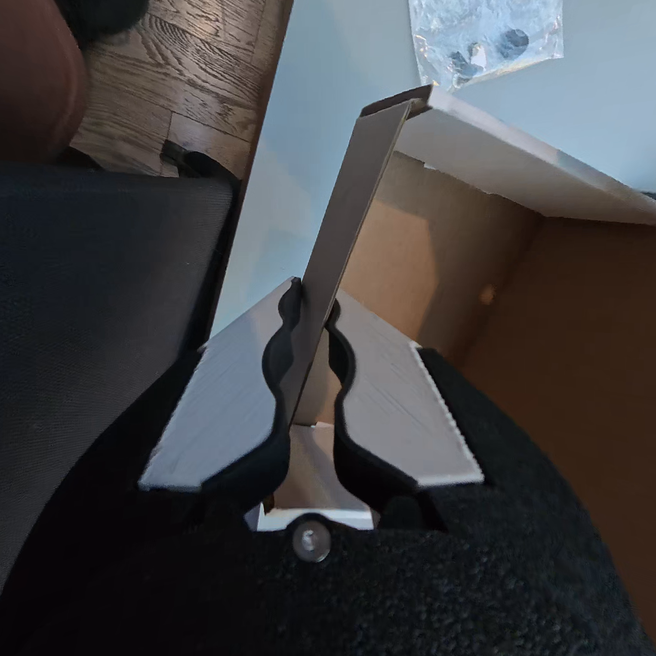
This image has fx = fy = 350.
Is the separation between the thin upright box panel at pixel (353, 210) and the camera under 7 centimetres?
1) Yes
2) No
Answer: 2
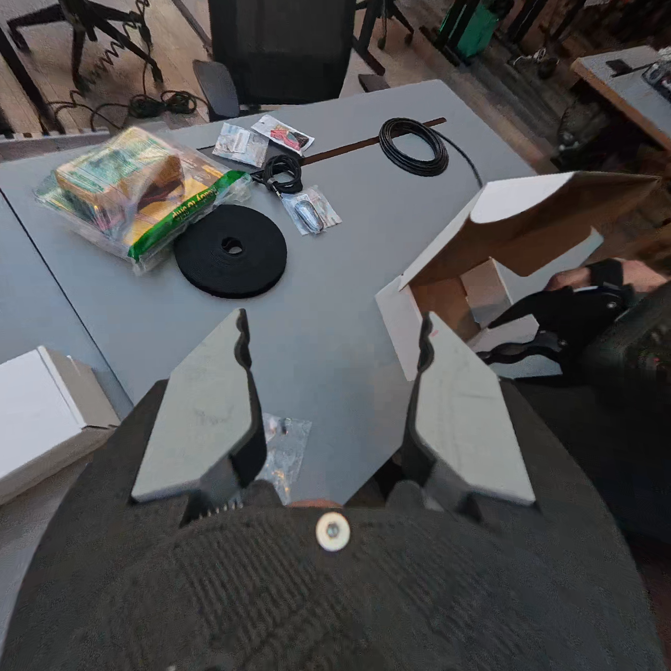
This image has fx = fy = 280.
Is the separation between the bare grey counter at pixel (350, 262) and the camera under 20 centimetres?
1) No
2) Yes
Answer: 1
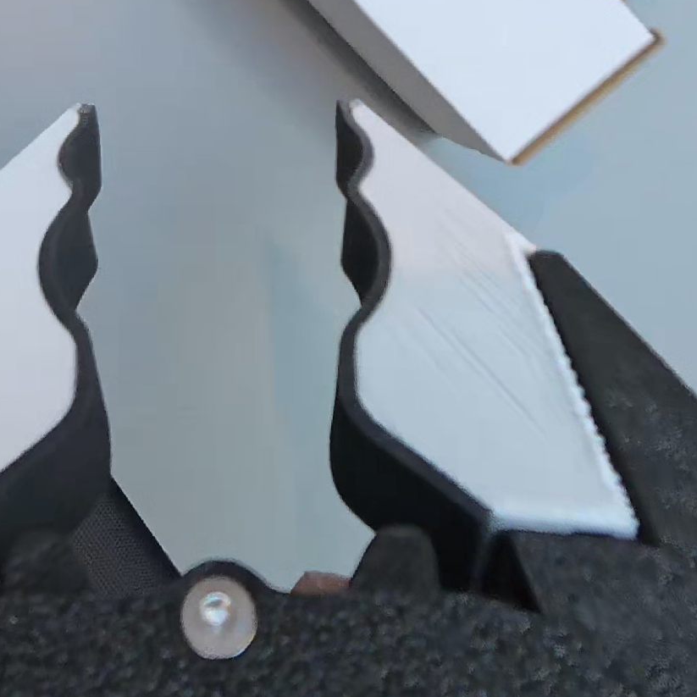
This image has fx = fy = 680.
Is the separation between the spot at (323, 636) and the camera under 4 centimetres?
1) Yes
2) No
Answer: 2
